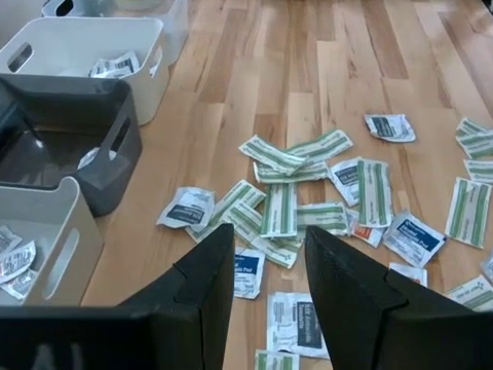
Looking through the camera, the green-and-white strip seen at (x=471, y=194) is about 13.9 inches away.
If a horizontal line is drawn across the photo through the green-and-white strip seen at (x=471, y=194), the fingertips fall below it.
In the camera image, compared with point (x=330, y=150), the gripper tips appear lower.
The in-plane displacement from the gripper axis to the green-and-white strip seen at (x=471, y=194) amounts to 9.2 inches right and 2.8 inches down.
